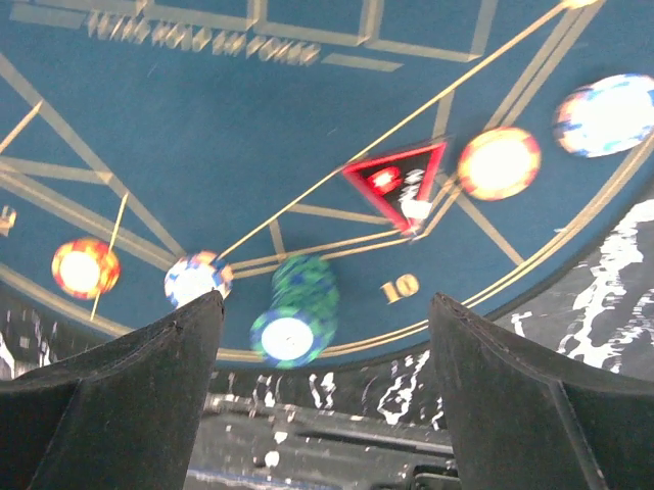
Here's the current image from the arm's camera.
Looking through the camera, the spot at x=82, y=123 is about twenty-five centimetres away.
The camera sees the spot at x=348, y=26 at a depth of twenty-two centimetres.
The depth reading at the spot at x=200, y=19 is twenty-two centimetres.
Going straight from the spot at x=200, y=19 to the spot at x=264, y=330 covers eighteen centimetres.
